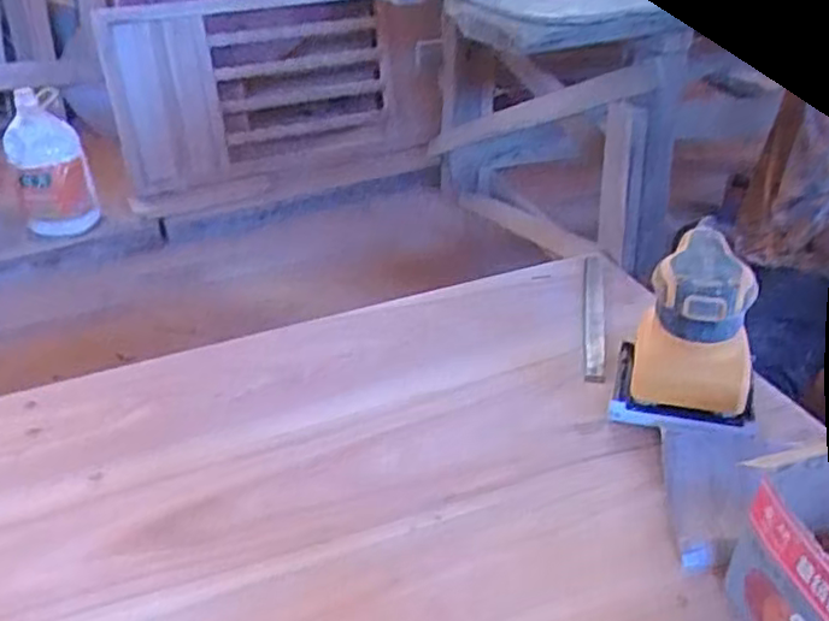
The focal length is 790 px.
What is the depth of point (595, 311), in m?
0.781
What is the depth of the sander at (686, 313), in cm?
64.9
